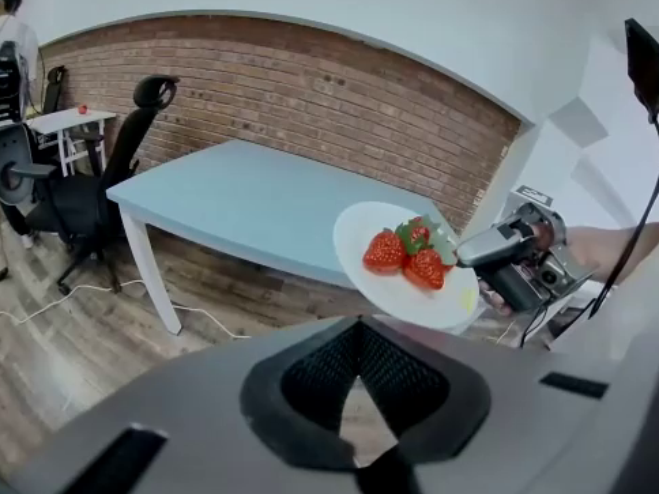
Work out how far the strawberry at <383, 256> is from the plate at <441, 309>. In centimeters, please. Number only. 6.5
